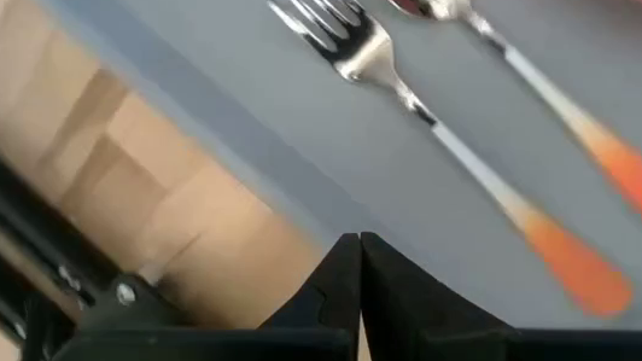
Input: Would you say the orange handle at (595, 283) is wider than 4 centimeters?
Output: No
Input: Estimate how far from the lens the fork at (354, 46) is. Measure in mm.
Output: 168
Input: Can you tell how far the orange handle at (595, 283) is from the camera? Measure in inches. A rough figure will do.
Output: 7
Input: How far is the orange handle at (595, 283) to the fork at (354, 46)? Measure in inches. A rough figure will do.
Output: 6
